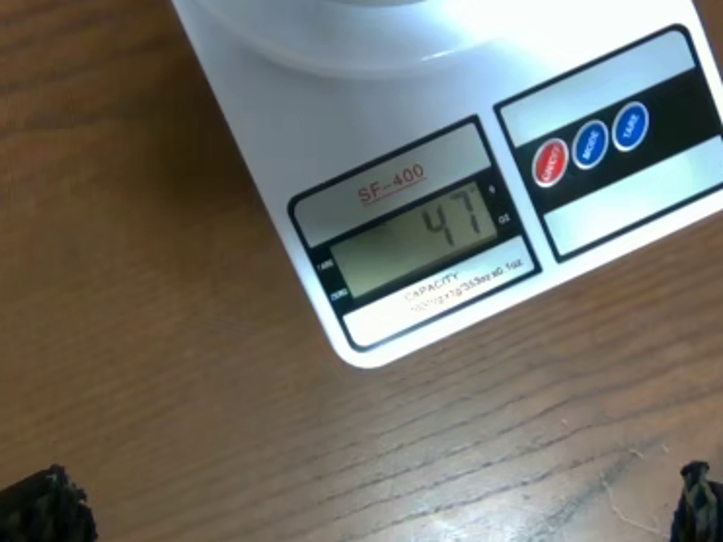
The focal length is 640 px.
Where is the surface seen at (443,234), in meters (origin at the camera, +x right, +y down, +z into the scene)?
(0.027, -0.012, 0.205)

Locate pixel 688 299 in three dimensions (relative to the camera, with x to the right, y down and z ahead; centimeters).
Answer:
(11.6, 1.0, 21.9)

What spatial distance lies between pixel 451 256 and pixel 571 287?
49 mm

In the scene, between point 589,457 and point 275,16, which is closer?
point 275,16

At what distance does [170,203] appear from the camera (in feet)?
0.740

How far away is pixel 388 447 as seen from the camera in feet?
0.725

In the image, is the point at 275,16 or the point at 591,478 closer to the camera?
the point at 275,16

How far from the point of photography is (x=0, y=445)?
22.5 centimetres

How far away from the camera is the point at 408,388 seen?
0.726 ft

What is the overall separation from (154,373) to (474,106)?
0.465ft

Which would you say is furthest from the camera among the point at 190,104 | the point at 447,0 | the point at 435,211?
the point at 190,104

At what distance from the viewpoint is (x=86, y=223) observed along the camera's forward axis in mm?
226

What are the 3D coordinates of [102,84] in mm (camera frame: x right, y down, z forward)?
(-91, -65, 227)

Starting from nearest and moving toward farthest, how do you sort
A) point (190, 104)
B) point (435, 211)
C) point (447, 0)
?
point (447, 0) → point (435, 211) → point (190, 104)

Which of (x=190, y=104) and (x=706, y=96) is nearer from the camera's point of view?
(x=706, y=96)

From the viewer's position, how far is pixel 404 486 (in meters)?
0.220

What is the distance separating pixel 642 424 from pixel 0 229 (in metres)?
0.237

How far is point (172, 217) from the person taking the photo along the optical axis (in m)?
0.225

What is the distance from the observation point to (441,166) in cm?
20.3

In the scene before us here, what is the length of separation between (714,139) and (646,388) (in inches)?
3.44

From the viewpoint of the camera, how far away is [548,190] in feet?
0.671

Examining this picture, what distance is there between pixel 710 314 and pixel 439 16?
0.456 ft
